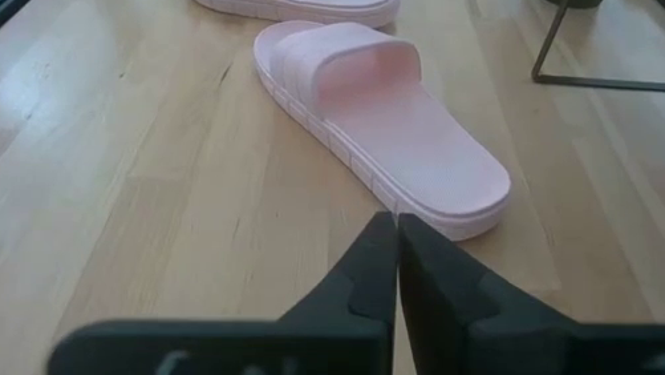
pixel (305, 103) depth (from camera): 30.2 cm
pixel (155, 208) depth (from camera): 27.9 cm
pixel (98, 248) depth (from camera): 25.9 cm
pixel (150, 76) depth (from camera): 36.8 cm
